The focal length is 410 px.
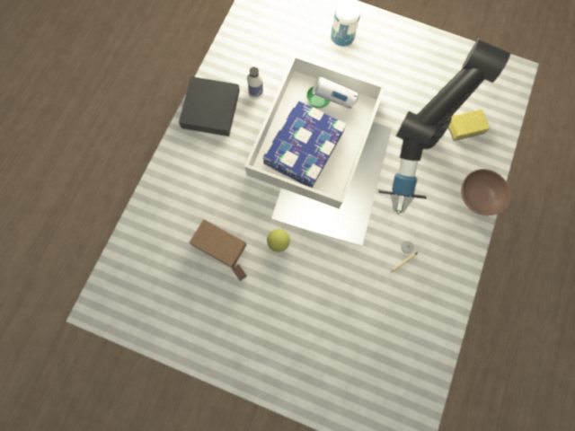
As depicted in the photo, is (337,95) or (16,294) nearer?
(337,95)

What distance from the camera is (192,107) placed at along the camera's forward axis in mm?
1252

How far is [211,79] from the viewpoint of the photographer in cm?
127.9

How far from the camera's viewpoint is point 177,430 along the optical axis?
71.79 inches

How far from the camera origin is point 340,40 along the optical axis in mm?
1335

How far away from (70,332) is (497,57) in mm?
2015

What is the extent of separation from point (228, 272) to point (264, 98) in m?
0.568

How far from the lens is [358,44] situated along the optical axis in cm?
137.1

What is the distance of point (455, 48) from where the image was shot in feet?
4.512

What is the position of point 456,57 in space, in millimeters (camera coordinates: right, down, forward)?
(568, -529, 1366)

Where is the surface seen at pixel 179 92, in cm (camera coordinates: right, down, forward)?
(-60.0, -68.4, 225.6)

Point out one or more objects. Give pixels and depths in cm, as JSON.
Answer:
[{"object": "box", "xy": [217, 243], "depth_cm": 114.1}, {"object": "bowl", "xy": [485, 192], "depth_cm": 124.2}, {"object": "can", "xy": [335, 92], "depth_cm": 122.4}, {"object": "sponge", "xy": [468, 125], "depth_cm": 126.1}]

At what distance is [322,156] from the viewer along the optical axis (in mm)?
1194

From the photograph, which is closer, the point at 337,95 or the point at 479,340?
the point at 337,95

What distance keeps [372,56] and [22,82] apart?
1.970 metres

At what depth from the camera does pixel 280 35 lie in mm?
1374

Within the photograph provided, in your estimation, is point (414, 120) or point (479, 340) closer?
point (414, 120)

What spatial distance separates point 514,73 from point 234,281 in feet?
3.737
